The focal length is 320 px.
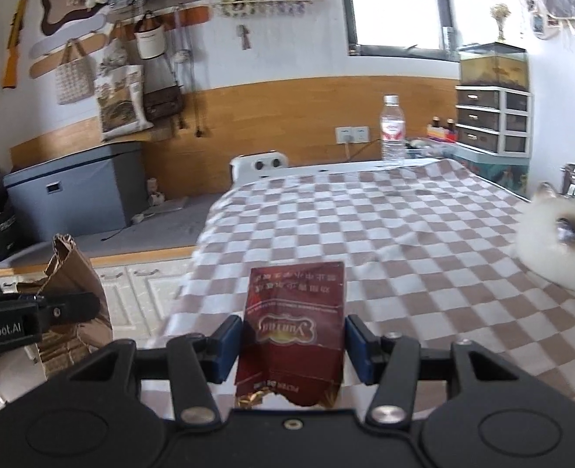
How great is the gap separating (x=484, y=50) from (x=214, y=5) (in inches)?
51.03

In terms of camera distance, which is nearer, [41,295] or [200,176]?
[41,295]

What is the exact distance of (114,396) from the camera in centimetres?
5.7

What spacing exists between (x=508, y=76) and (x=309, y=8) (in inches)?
39.72

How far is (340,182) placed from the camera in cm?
80.0

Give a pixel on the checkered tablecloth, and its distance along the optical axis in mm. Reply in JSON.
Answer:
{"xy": [398, 236], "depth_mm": 498}

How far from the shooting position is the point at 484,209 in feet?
1.865

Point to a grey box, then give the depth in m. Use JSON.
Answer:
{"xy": [75, 192], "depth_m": 1.262}

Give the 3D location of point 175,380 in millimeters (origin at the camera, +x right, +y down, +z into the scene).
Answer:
(-27, 35, 70)

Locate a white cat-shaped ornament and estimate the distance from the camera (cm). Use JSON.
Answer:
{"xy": [568, 249], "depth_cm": 28.9}

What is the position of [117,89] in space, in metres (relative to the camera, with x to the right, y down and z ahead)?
(-0.862, -0.733, 1.367)

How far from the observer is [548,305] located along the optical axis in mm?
280

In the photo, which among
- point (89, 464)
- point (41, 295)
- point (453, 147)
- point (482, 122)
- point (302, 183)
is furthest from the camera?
point (453, 147)

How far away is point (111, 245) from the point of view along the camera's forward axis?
121.2cm

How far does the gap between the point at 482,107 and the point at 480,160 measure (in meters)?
0.240

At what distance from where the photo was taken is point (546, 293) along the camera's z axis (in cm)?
29.8

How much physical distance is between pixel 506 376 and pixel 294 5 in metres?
1.750

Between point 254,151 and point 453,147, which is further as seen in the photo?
point 254,151

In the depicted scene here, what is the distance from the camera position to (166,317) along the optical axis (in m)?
0.354

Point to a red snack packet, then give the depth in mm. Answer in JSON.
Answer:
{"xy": [296, 332], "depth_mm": 127}

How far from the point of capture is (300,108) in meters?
1.556

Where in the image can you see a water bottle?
[392,131]
